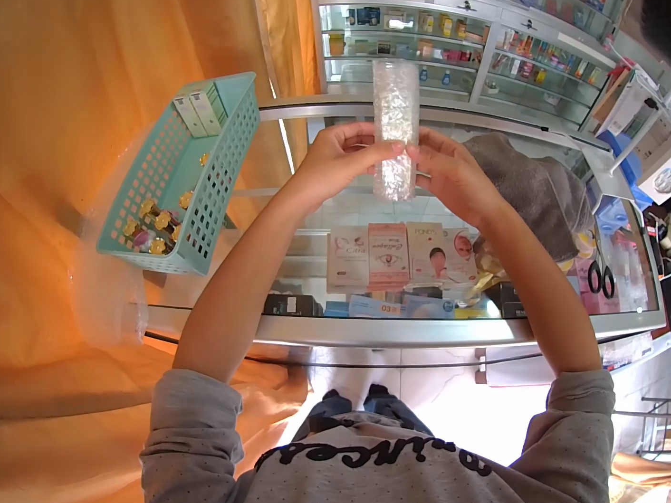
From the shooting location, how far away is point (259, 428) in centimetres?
70.5

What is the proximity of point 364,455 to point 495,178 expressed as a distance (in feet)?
1.11

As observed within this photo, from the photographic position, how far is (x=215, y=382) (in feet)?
0.77

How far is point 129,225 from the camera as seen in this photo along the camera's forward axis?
0.30m

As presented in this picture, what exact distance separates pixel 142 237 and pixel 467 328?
0.62 meters

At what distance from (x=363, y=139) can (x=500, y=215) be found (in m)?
0.17

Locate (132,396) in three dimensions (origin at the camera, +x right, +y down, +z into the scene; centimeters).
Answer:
(-25.5, 17.4, 26.4)

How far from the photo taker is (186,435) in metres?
0.18

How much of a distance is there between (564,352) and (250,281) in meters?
0.33

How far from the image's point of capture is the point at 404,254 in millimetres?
515

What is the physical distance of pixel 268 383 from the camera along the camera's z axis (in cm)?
93.0

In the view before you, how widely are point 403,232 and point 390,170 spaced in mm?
264

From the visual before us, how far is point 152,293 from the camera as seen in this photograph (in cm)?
52.9

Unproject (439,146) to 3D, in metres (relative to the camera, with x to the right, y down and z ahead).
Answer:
(0.113, -0.118, 0.293)

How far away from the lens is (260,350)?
1.03 meters

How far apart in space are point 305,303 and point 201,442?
9.60 inches

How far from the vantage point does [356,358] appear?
1.22 meters

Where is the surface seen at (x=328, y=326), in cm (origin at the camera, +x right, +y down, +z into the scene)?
(-1.6, 16.2, 61.8)
